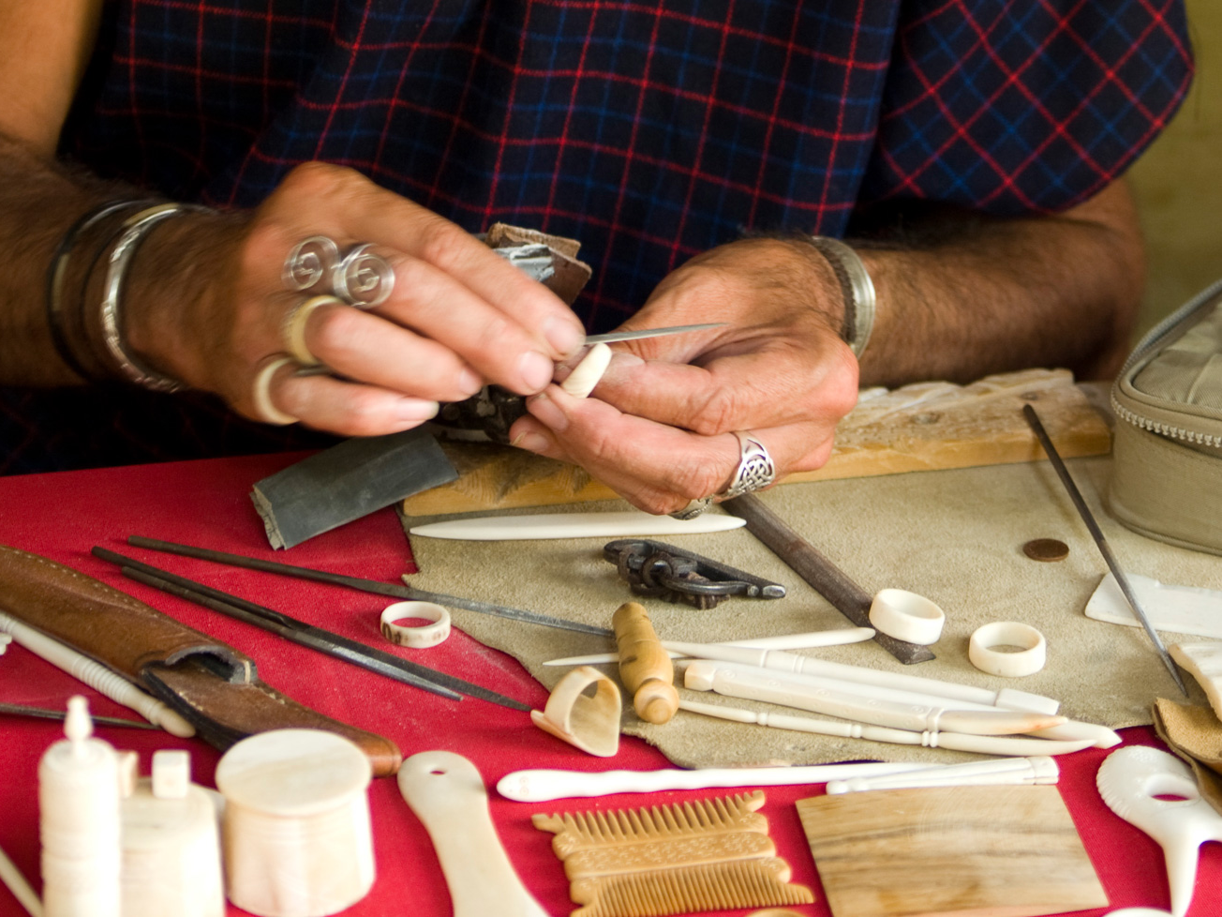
[request] Depth of the leather sheath from the viewer?
[reply] Estimated at 64.2 cm.
[request] Guess how far the bone hair pin @ [677, 779] is from the lens.
[reply] Close to 60.9 cm.
[request] Find the real distance, not the image one, between the leather sheath @ [131, 640] and the thin metal rod tool @ [373, 585].
[reply] Estimated: 10.4 cm.
[request] Looking at this photo, is pixel [119, 672] farther from the camera than pixel [916, 436]? Reply YES or NO.
[reply] NO.
[request] the depth at the thin metal rod tool @ [373, 585]?
[reply] I'd say 71.4 cm.
[request] From where the camera sits, does pixel [592, 728] lie nearer than the silver bracelet @ [117, 284]? Reply YES or NO.
[reply] YES.
